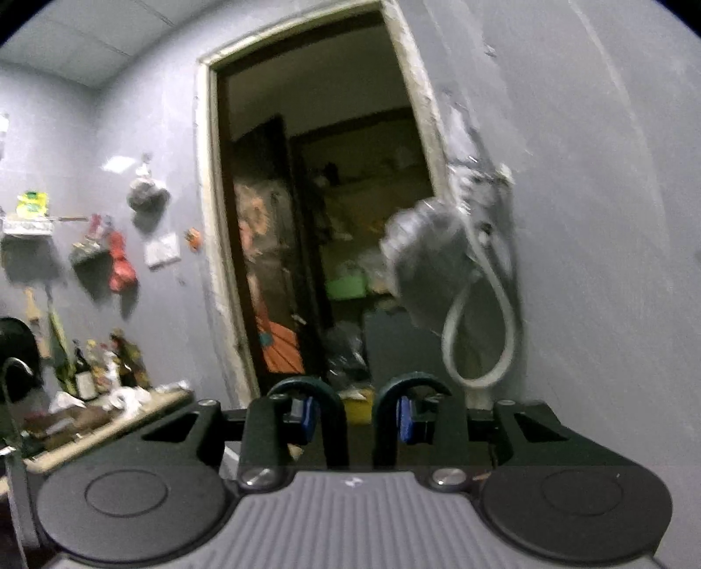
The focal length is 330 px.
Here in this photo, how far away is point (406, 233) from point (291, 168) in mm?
1371

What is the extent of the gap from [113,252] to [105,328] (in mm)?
371

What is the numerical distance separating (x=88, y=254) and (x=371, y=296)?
1.691 metres

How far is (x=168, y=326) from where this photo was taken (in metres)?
1.066

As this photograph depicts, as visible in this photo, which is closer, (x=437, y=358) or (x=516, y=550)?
(x=516, y=550)

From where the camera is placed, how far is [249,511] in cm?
4.5

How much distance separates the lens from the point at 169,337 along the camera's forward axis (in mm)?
1070

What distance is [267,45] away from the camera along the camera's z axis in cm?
92.1

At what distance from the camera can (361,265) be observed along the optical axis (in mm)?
2209

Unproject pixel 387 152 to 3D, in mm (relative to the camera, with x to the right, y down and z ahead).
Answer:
(220, -1064, 2068)

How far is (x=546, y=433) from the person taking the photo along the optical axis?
72mm

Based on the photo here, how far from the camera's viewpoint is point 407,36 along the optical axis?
0.754 meters

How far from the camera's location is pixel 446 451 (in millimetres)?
66

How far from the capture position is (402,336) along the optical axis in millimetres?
1250

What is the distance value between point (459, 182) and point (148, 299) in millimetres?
1139

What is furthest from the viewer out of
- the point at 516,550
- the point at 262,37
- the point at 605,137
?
the point at 262,37

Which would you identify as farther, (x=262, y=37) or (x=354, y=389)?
(x=354, y=389)

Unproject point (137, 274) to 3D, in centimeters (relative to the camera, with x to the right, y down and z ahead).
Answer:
(-86.3, -12.4, 107.8)

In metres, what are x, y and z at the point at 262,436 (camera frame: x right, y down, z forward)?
(-0.023, 0.032, 0.074)

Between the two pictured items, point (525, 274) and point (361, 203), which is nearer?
point (525, 274)

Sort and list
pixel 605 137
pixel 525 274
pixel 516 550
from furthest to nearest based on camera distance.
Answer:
1. pixel 525 274
2. pixel 605 137
3. pixel 516 550

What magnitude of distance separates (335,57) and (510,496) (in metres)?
2.164

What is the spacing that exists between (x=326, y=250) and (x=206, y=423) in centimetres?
221.0
